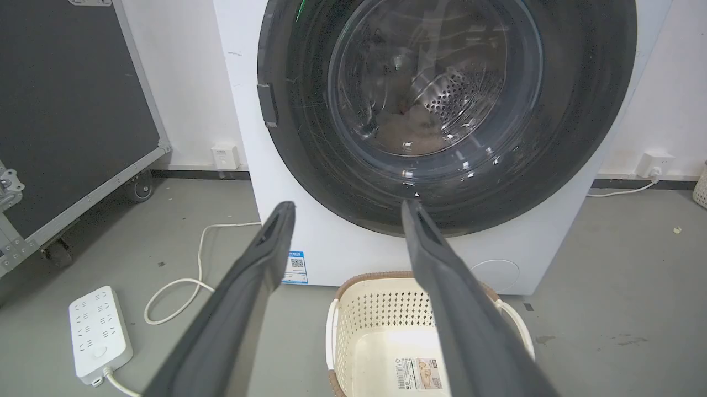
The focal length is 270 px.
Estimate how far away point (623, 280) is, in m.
0.672
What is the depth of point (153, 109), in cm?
101.6
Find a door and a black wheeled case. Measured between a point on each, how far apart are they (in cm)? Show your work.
Door: pixel (309, 154), depth ≈ 43.4 cm
Black wheeled case: pixel (66, 110), depth ≈ 69.3 cm
Offset in the image plane ≈ 73.5 cm
Depth offset = 69.3 − 43.4 = 25.9 cm
Total distance = √(offset in the image plane² + depth offset²) = √(73.5² + 25.9²) = 77.9 cm
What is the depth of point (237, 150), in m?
1.104
